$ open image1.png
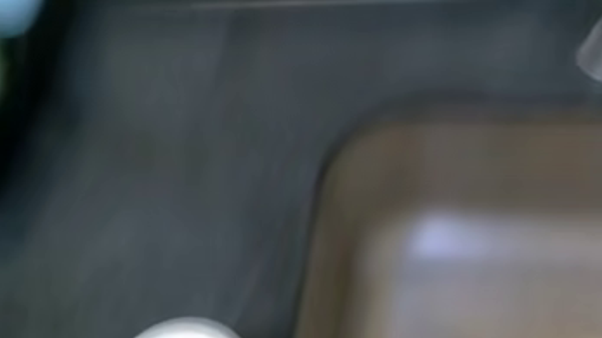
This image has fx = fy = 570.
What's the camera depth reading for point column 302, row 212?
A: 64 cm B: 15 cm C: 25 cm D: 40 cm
D
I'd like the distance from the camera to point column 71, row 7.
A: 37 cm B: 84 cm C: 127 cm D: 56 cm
D
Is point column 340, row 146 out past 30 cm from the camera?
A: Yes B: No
A
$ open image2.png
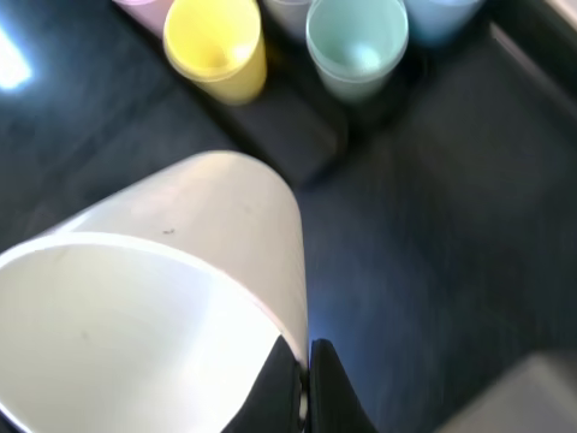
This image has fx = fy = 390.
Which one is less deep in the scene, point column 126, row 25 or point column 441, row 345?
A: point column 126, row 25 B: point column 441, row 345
B
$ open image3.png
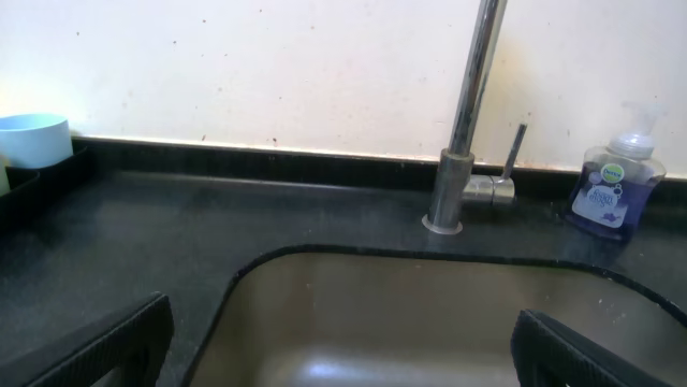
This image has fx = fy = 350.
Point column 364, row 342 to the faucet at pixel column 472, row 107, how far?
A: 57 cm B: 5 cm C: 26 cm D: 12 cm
C
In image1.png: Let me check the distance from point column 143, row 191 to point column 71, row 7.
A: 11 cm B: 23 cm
B
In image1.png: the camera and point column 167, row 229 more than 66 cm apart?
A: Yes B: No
B
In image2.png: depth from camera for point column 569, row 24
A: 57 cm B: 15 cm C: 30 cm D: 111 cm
C
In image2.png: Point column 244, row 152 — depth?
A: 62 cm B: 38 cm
B
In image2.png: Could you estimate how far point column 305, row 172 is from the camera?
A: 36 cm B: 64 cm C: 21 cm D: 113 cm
A
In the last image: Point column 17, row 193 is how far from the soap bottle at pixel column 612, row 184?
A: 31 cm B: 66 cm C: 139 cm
B
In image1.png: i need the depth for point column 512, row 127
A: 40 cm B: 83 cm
A
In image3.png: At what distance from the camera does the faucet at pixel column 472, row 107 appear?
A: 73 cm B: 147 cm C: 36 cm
C
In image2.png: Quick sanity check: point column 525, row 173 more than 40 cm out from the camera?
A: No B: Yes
A
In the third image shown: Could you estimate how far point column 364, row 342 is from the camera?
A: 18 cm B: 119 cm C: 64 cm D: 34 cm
D
